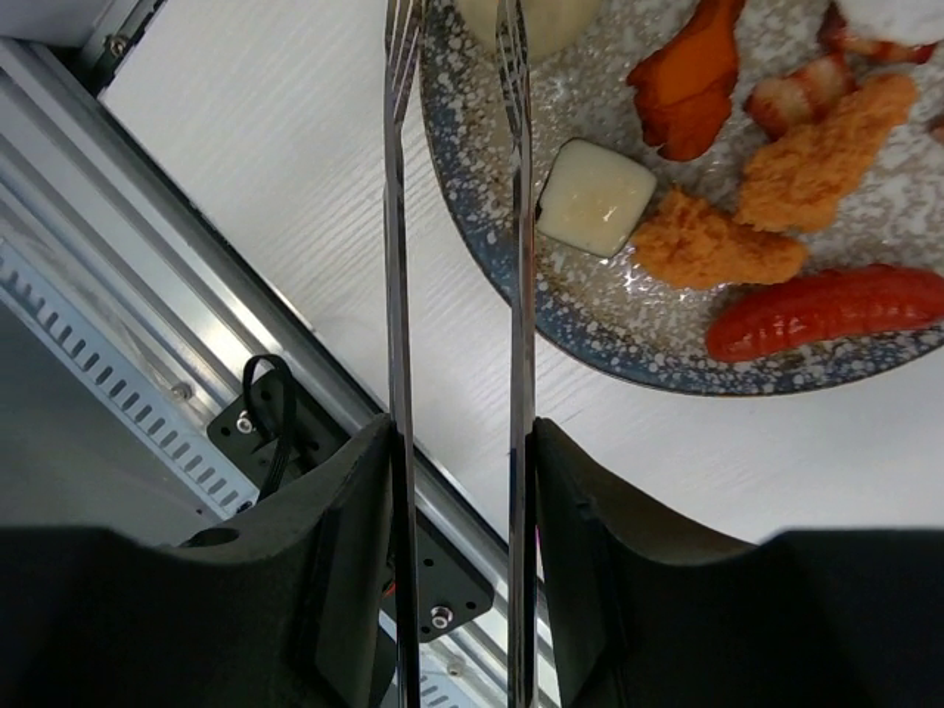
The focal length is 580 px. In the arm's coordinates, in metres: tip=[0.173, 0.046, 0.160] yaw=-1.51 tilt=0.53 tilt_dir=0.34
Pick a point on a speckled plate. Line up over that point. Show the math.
Speckled plate: at (624, 323)
Going straight down, the gripper lands at: (515, 304)
Offset right in the image ≈ 0.052 m
Offset up in the image ≈ -0.009 m
Image right, in the arm's axes = (cos(yaw), sin(yaw)) = (cos(-1.51), sin(-1.51)) = (0.061, -0.998)
Image up, in the arm's axes = (-sin(yaw), cos(yaw)) = (0.998, 0.061)
Move = offset right × image right + offset up × image up = 0.052 × (0.061, -0.998) + (-0.009) × (0.998, 0.061) = (-0.006, -0.052) m
Target = tip + move = (0.173, 0.046) + (-0.006, -0.052) = (0.167, -0.006) m
Distance to move = √((-0.006)² + (-0.052)²) = 0.052 m
Lined up to begin with (within 0.02 m)? 0.052 ≥ 0.02, so no
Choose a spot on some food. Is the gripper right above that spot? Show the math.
Food: at (686, 81)
Going straight down, the gripper lands at: (515, 304)
Offset right in the image ≈ 0.062 m
Offset up in the image ≈ 0.093 m
Image right, in the arm's axes = (cos(yaw), sin(yaw)) = (cos(-1.51), sin(-1.51)) = (0.061, -0.998)
Image up, in the arm's axes = (-sin(yaw), cos(yaw)) = (0.998, 0.061)
Move = offset right × image right + offset up × image up = 0.062 × (0.061, -0.998) + 0.093 × (0.998, 0.061) = (0.097, -0.056) m
Target = tip + move = (0.173, 0.046) + (0.097, -0.056) = (0.270, -0.010) m
Distance to move = √(0.097² + (-0.056)²) = 0.112 m
Lined up (within 0.02 m)? 0.112 ≥ 0.02, so no
